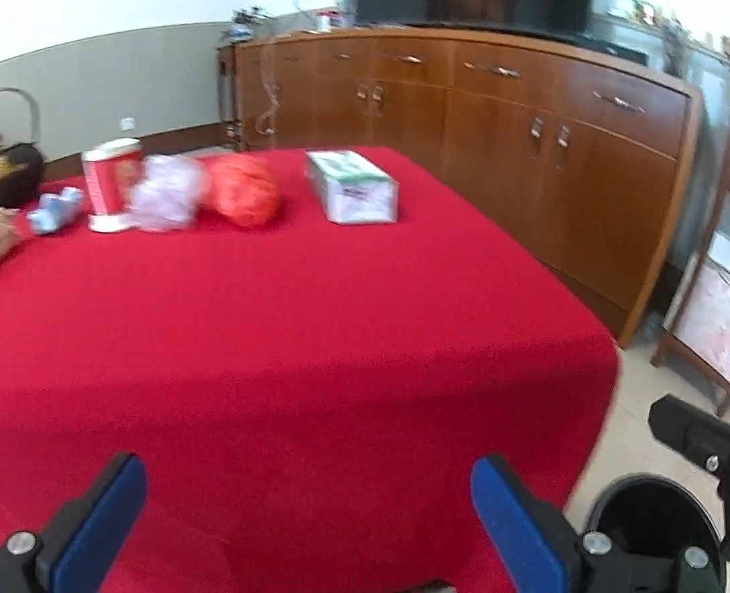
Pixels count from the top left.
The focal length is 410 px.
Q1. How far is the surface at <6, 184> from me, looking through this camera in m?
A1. 0.384 m.

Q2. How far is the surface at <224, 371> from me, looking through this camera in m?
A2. 0.185 m.

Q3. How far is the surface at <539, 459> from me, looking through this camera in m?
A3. 0.263 m.

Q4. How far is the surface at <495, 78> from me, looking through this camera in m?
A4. 1.080 m.

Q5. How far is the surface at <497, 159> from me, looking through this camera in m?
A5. 1.187 m.

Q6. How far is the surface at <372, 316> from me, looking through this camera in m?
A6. 0.232 m.

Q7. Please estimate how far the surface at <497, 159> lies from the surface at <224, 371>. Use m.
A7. 1.207 m.

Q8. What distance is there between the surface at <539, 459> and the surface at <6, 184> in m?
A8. 0.684 m.

